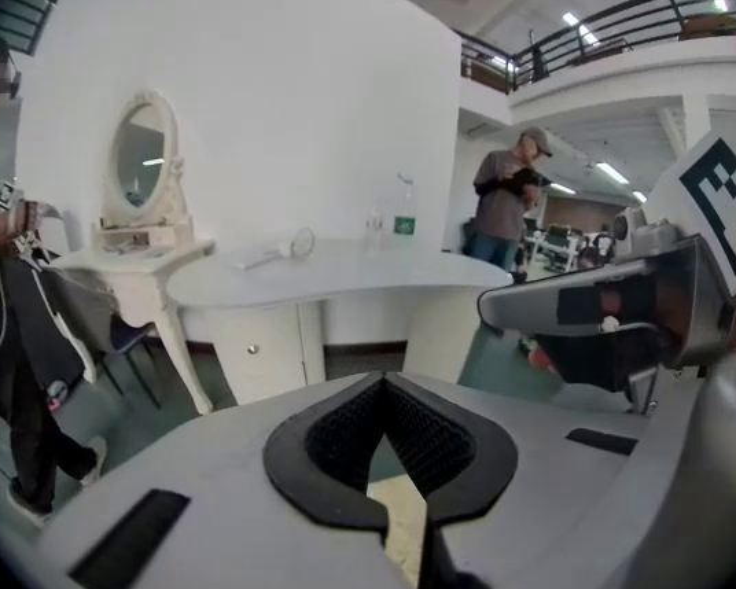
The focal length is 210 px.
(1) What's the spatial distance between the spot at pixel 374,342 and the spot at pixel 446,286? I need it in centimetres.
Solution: About 84.2 centimetres.
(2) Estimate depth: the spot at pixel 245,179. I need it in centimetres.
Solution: About 77.5 centimetres.
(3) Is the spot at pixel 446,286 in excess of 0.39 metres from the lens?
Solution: Yes.
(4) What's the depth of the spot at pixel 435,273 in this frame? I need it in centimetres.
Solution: About 64.3 centimetres.
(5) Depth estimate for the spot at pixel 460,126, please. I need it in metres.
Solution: About 2.432 metres.
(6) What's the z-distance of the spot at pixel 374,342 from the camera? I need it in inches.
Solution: About 51.9 inches.
